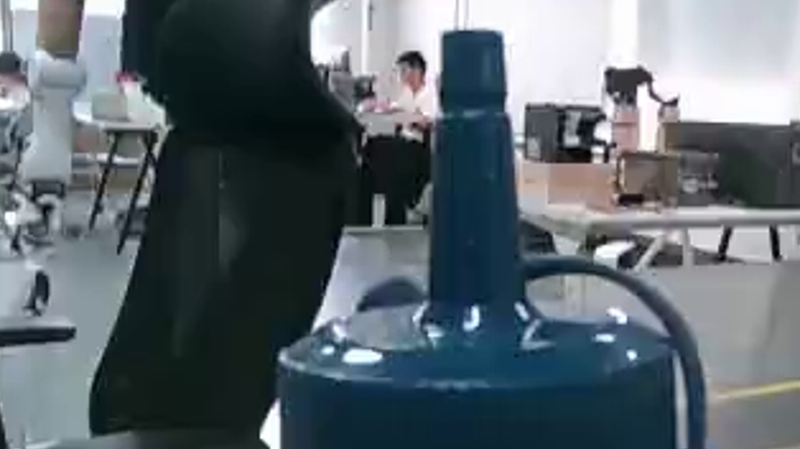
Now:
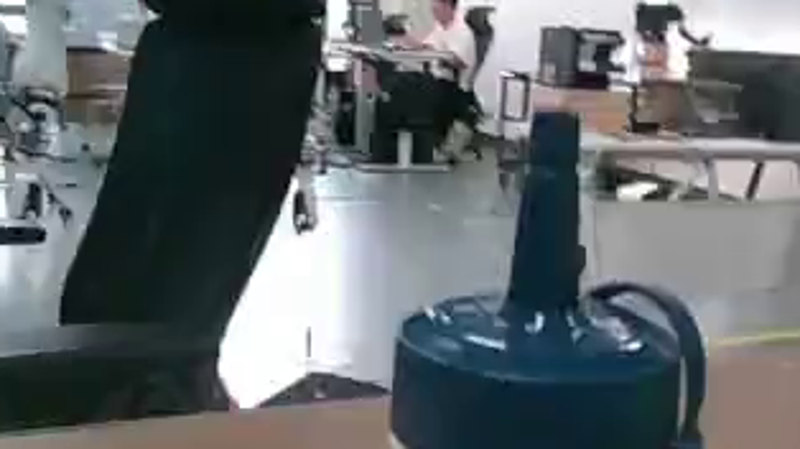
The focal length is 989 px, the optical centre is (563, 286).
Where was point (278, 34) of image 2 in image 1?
[311, 150]
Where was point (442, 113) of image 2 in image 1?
[413, 174]
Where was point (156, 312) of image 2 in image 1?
[191, 411]
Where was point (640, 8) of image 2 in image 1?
[609, 71]
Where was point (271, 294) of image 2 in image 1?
hidden
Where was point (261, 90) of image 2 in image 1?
[294, 201]
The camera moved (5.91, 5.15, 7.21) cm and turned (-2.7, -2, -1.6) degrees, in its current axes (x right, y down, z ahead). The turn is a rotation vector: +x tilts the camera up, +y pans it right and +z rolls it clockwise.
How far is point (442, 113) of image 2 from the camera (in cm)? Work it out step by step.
Match in image 1: (413, 174)
Lens distortion: small
Corrected for the turn = (413, 174) rotated by (2.7, 2, 1.6) degrees = (451, 123)
Disparity in y = 123 − 113 = 10 px
Pixels from centre = 123 − 286 = -163 px
Depth = (focal length × move down − pixels from centre × move ahead) / disparity = (989 × 5.15 − (-163) × 7.21) / 10 = (5093.35 − (-1175.23)) / 10 = 6268.58 / 10 = 626.9 cm
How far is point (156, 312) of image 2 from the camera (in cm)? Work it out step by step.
Match in image 1: (191, 411)
Lens distortion: small
Corrected for the turn = (191, 411) rotated by (2.7, 2, 1.6) degrees = (229, 353)
Disparity in x = 229 − 156 = 73 px
Pixels from centre = 229 − 563 = -334 px
Depth = (focal length × move right − pixels from centre × move ahead) / disparity = (989 × 5.91 − (-334) × 7.21) / 73 = (5844.99 − (-2408.14)) / 73 = 8253.13 / 73 = 113.1 cm
